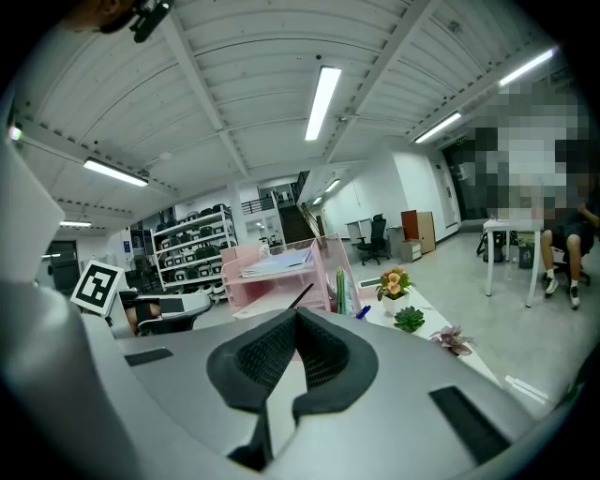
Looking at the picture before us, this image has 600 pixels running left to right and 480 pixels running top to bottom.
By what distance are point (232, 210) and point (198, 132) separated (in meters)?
1.867

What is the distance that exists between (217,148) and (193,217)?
164.5 cm

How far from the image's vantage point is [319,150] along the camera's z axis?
305.0cm

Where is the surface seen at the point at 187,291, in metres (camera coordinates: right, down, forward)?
(-2.589, 1.259, 2.700)

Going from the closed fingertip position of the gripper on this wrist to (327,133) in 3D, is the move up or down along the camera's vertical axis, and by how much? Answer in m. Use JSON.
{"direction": "up", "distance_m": 2.147}

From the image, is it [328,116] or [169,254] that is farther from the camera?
[169,254]

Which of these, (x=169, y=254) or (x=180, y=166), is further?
(x=169, y=254)

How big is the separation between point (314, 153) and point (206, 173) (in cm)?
262.5

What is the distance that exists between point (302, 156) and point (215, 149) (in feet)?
6.442

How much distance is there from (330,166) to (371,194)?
138.2cm

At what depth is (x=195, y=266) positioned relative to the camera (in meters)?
2.840

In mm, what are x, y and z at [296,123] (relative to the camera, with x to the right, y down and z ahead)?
(-32, -1949, 2030)

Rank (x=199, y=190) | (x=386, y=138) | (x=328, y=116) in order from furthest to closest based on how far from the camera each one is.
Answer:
(x=199, y=190) → (x=386, y=138) → (x=328, y=116)

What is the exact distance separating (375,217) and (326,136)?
7.115ft

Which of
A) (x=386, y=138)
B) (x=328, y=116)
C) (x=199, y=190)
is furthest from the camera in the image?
(x=199, y=190)

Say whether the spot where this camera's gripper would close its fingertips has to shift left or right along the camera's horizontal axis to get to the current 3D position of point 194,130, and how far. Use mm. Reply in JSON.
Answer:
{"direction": "left", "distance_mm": 1554}

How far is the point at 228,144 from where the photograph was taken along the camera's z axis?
1.927m

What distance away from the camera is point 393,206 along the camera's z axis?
3.022 metres

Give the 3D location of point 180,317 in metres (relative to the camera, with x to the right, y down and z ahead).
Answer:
(-0.157, 0.106, 0.140)

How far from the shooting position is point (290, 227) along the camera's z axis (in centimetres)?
555.8

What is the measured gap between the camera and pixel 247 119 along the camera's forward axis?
1.696 meters

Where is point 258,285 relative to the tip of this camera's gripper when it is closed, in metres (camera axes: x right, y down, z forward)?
(-0.139, 0.122, 0.381)

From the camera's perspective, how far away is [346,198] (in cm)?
469.7

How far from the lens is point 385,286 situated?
378 millimetres

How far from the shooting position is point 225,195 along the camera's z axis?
3890mm

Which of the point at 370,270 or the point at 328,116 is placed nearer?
the point at 328,116

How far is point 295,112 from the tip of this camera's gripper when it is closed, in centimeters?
259.1
